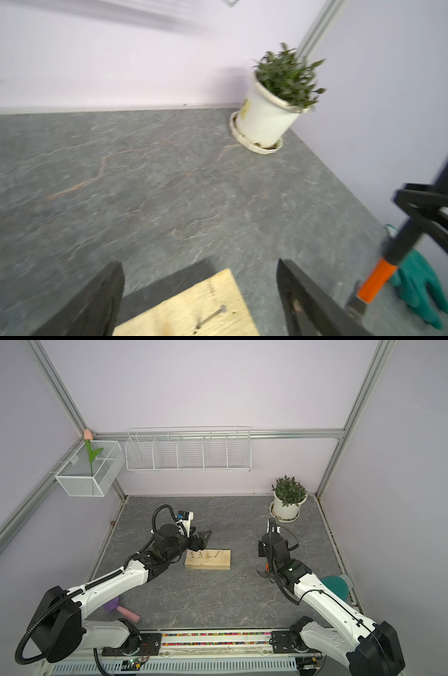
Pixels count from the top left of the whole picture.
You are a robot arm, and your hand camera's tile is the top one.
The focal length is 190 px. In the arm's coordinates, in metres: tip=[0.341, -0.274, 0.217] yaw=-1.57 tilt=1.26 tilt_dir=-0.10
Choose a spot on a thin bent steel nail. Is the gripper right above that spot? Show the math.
Thin bent steel nail: at (212, 315)
Spot straight below the gripper: (152, 320)
Offset right in the image ≈ 0.070 m
Offset up in the image ≈ 0.007 m
Image right, in the arm's axes = (cos(yaw), sin(yaw)) = (cos(-1.57), sin(-1.57)) = (0.001, -1.000)
Image up, in the arm's axes = (-sin(yaw), cos(yaw)) = (1.000, 0.001)
Move = offset right × image right + offset up × image up = 0.070 × (0.001, -1.000) + 0.007 × (1.000, 0.001) = (0.007, -0.070) m
Goal = tip + move = (0.341, -0.274) + (0.007, -0.070) = (0.348, -0.344) m
Length of the move = √(0.007² + (-0.070)²) = 0.070 m
Lined up (within 0.02 m)? 0.070 ≥ 0.02, so no
